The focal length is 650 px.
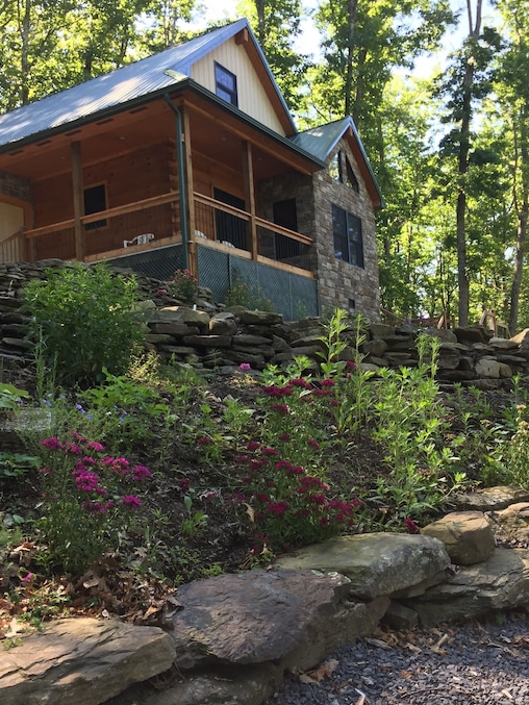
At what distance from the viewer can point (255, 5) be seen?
76.3 feet

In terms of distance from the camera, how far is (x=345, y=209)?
17051 millimetres

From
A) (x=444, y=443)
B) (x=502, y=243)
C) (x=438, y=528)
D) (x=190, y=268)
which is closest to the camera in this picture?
(x=438, y=528)

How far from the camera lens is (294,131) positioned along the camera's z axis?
17.7 metres

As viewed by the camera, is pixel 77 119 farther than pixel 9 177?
No

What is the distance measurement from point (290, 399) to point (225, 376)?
223 centimetres

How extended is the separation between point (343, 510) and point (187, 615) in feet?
3.72

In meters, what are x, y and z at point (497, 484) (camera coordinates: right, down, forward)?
(1.80, 1.03, 5.00)

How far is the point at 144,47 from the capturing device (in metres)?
26.8

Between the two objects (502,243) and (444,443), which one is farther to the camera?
(502,243)

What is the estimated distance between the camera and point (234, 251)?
39.6 ft

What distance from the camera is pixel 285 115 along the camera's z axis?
17.5 meters

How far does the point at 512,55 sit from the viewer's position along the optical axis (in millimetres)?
18882

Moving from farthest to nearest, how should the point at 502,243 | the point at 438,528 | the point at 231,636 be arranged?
the point at 502,243 > the point at 438,528 > the point at 231,636

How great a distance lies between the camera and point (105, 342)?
5.33 meters

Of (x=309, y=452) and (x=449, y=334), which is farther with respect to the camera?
(x=449, y=334)

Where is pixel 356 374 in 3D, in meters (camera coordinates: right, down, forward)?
(0.78, 0.19, 5.46)

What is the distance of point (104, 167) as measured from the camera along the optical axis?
14.7 meters

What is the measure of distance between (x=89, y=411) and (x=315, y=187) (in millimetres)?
12671

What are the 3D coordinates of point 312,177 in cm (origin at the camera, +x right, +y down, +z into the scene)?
(117, -424, 1581)

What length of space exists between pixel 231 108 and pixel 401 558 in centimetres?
1019

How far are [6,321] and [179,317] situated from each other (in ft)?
5.70

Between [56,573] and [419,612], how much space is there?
189 cm
